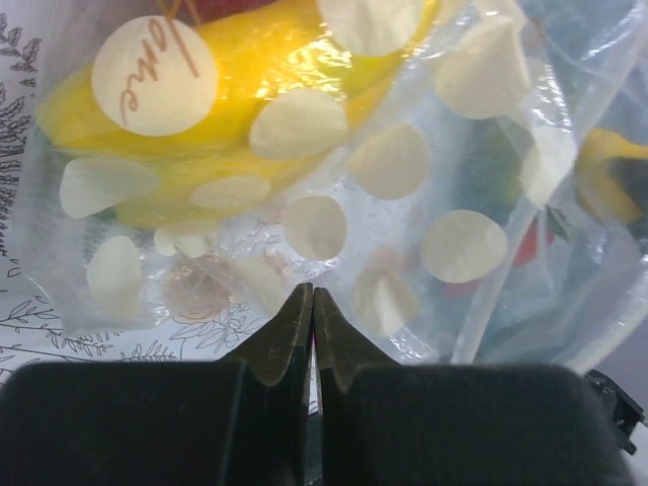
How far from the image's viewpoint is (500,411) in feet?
0.103

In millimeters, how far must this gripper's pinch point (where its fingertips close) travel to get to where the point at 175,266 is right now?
83

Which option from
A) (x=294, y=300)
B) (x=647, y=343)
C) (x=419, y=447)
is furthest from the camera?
(x=647, y=343)

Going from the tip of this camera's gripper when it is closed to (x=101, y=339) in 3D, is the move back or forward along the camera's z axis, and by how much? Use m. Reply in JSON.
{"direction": "forward", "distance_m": 0.032}

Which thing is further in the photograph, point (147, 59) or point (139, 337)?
point (139, 337)

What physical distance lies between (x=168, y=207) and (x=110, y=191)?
0.024 meters

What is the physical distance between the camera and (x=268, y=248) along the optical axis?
228 mm

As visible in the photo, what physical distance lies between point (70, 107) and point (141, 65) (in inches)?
0.85

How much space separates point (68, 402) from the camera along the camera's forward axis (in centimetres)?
3.2

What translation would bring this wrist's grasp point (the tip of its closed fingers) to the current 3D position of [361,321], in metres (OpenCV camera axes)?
(0.021, 0.015, 0.024)

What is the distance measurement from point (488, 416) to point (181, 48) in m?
0.106

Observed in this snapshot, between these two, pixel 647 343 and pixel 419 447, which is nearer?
pixel 419 447

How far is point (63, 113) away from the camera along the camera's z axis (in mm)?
102

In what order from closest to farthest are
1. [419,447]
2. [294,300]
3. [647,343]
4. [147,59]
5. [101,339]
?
[419,447] < [147,59] < [294,300] < [101,339] < [647,343]

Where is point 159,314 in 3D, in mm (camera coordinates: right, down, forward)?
(-78, 34, 197)

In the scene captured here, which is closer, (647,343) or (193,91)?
(193,91)

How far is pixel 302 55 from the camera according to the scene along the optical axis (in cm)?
10.8

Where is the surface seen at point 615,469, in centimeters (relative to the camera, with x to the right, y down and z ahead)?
(2.2, 1.7, 2.9)

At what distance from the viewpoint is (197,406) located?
3.2 centimetres

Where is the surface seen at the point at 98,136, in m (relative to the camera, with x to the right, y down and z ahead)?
(-0.057, -0.029, 0.104)

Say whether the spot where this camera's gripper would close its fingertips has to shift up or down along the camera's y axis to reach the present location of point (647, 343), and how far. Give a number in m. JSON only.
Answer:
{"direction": "down", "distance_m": 0.134}

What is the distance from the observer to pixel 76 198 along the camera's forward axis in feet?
0.393

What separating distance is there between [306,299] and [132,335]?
0.111 metres

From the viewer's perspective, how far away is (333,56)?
0.109 meters

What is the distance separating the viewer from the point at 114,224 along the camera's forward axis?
152 millimetres

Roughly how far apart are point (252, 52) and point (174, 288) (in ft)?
0.427

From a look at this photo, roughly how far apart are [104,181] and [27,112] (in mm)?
54
